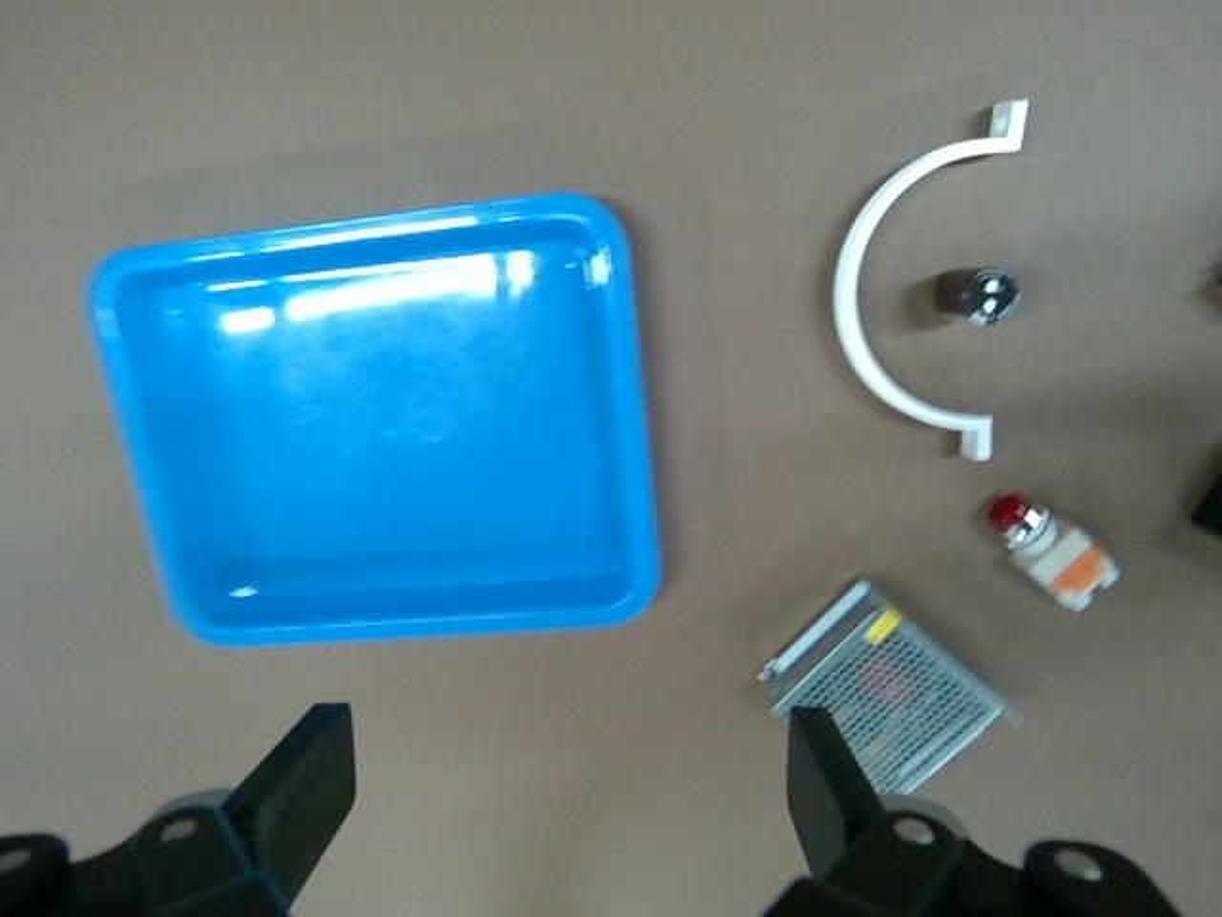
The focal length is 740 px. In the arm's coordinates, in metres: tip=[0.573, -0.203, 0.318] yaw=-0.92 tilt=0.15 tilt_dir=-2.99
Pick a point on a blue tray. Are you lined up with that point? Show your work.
Blue tray: pixel (379, 411)
Spot straight below the gripper: (634, 464)
Gap right in the picture ≈ -0.167 m
Gap up in the picture ≈ 0.029 m
Picture right, in the arm's axes = (cos(yaw), sin(yaw)) = (cos(-0.92), sin(-0.92)) = (0.606, -0.796)
Picture up, in the arm's axes = (-sin(yaw), cos(yaw)) = (0.796, 0.606)
Move = gap right * picture right + gap up * picture up = -0.167 * (0.606, -0.796) + 0.029 * (0.796, 0.606) = (-0.078, 0.151) m
Goal = tip + move = (0.573, -0.203) + (-0.078, 0.151) = (0.495, -0.052) m
Length of the move = sqrt((-0.078)^2 + 0.151^2) = 0.170 m
Lined up (within 0.02 m)? 0.170 >= 0.02, so no
